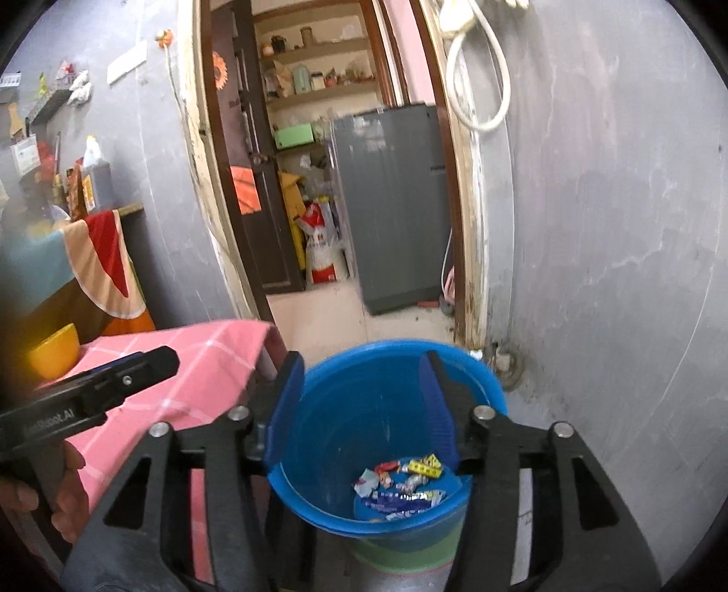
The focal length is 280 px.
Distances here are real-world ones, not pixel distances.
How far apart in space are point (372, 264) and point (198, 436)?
108.7 cm

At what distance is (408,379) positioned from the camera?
0.386m

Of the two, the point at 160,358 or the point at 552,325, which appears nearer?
the point at 160,358

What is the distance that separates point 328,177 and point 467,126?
114.1 centimetres

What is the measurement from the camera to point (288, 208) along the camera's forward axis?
154.0 cm

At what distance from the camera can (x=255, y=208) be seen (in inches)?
56.74

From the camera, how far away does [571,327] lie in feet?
1.659

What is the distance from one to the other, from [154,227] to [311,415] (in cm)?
70.3

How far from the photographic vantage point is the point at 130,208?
1.840 ft

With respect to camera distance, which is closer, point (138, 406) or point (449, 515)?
point (449, 515)

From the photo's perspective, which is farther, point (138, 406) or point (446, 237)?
point (446, 237)

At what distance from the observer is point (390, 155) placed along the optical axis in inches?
38.17

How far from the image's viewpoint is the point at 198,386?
23.1cm

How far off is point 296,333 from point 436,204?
0.836m

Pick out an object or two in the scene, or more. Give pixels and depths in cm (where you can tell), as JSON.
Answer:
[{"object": "bucket", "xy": [364, 410], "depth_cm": 41.2}, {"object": "cloth-covered table", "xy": [91, 264]}, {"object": "yellow bowl", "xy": [54, 350]}, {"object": "grey fridge", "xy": [391, 205], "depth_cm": 104.6}, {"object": "grey wall", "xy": [614, 273]}]

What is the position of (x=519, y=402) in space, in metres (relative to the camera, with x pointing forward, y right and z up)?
(0.704, 0.493, -0.348)

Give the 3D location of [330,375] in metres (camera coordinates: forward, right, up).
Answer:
(0.374, -0.040, -0.120)

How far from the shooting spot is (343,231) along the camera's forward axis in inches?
56.02
